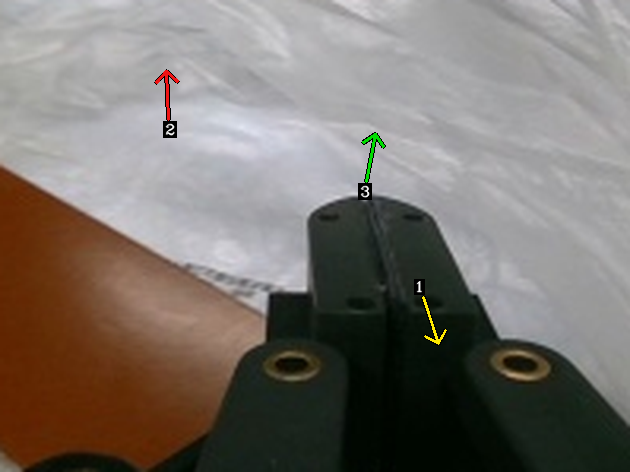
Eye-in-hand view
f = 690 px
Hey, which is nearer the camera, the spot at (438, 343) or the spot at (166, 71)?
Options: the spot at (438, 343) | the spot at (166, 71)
the spot at (438, 343)
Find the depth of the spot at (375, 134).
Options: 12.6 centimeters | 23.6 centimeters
23.6 centimeters
